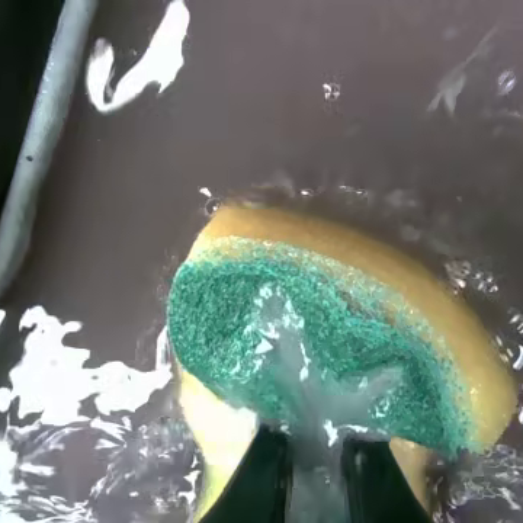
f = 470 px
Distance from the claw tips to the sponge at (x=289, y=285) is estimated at 0.035 m.
